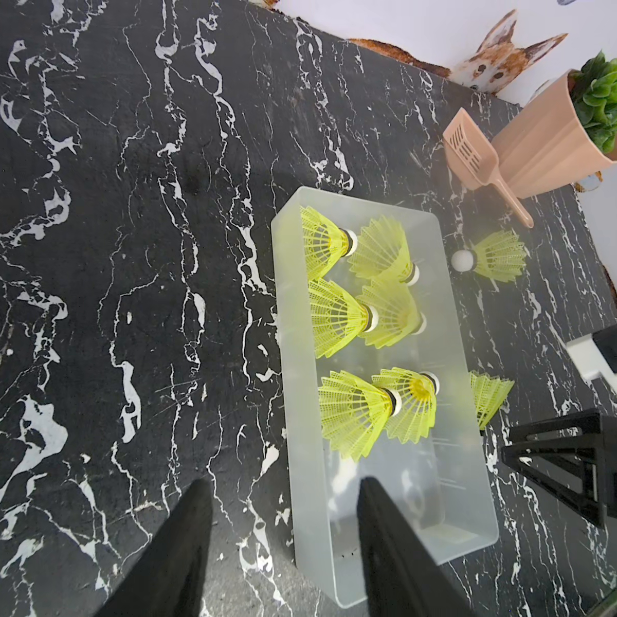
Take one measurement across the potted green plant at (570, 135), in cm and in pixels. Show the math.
Actual size ≈ 12.4 cm
Opposite edges: (543, 90), (592, 173)
Size in pixels = √((592 - 543)² + (173 - 90)²) = 96 px
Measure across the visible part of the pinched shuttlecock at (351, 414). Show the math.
Actual size ≈ 6.0 cm
Opposite edges: (336, 450), (366, 381)
Size in pixels = √((366 - 336)² + (450 - 381)²) = 75 px
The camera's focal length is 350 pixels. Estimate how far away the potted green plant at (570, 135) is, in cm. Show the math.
Distance = focal length × actual size / size in pixels = 350 × 12.4 / 96 = 45.2 cm
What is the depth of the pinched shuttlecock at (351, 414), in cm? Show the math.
Distance = focal length × actual size / size in pixels = 350 × 6.0 / 75 = 28.0 cm
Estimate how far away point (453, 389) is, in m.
0.338
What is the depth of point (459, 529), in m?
0.317
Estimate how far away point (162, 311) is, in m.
0.271
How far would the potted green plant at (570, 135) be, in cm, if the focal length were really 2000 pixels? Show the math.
Distance = focal length × actual size / size in pixels = 2000 × 12.4 / 96 = 258.3 cm
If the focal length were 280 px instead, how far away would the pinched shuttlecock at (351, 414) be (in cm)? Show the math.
Distance = focal length × actual size / size in pixels = 280 × 6.0 / 75 = 22.4 cm
